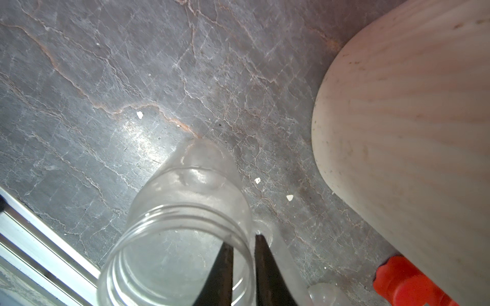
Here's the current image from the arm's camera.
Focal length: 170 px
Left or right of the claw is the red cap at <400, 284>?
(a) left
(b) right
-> b
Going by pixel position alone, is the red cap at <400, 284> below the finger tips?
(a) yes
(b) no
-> a
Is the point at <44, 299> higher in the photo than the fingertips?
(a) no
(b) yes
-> a
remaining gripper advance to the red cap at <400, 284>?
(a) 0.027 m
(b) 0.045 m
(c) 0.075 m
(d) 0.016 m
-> c
